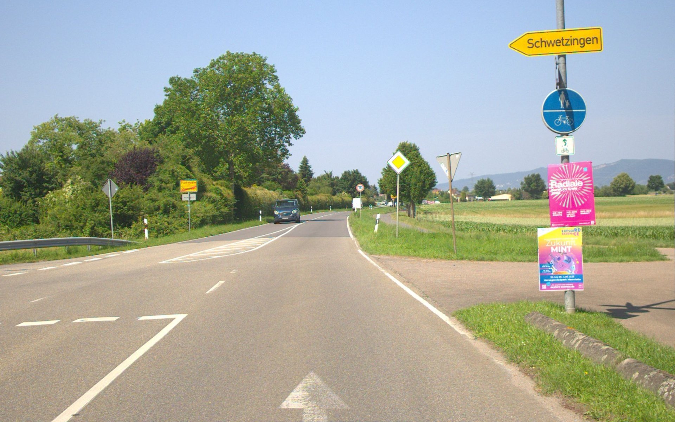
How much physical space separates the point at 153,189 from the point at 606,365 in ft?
212

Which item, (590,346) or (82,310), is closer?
(590,346)

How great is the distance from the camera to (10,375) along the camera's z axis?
10707 mm

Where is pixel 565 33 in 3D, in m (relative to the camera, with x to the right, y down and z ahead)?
(3.07, -2.29, 16.08)

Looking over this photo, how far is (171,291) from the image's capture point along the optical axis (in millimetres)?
20488

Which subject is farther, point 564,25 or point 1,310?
point 1,310

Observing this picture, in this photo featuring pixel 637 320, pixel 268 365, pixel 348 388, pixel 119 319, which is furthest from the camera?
pixel 637 320

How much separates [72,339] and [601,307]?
8.32m

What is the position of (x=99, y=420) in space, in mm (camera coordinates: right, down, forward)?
(-1643, 1477, 8392)

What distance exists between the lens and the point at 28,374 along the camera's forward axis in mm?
10716

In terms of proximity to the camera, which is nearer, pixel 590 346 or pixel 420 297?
pixel 590 346

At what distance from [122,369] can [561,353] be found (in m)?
3.90

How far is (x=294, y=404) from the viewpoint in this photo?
29.1 ft

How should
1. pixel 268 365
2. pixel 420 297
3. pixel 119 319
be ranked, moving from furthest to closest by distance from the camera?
pixel 420 297
pixel 119 319
pixel 268 365

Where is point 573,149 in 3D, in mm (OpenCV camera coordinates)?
(3184, -755, 16123)

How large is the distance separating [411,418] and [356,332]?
212 inches

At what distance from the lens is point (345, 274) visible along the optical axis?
24.1 metres

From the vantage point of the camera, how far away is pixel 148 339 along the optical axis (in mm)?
13286

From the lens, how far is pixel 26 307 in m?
18.6

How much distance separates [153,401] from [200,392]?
410 mm

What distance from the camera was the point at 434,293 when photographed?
62.8 ft

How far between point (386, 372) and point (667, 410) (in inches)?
121

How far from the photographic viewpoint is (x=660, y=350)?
12523 millimetres
